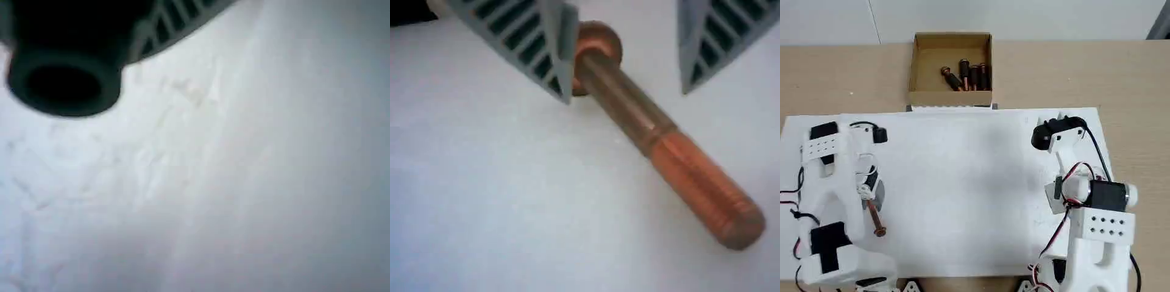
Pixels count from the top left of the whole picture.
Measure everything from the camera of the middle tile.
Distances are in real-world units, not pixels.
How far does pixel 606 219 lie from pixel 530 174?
5.8 centimetres

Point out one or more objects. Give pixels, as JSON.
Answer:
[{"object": "bolt", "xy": [663, 152]}]

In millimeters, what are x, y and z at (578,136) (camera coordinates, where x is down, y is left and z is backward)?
(-4, 0, -176)

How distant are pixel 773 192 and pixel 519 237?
0.167 meters

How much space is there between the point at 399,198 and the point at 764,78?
0.242m

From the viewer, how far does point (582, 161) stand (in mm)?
184

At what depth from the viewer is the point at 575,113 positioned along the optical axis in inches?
6.83

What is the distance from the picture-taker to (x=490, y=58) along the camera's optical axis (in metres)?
0.174

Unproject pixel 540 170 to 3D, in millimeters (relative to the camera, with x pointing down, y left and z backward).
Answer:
(19, 26, -186)

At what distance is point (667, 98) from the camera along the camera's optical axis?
16.3cm

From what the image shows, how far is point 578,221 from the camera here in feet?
0.585

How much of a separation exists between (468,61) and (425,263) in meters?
0.133

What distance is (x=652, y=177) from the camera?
0.181 m

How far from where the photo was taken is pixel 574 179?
0.184 m

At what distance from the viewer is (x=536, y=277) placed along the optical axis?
0.543 feet
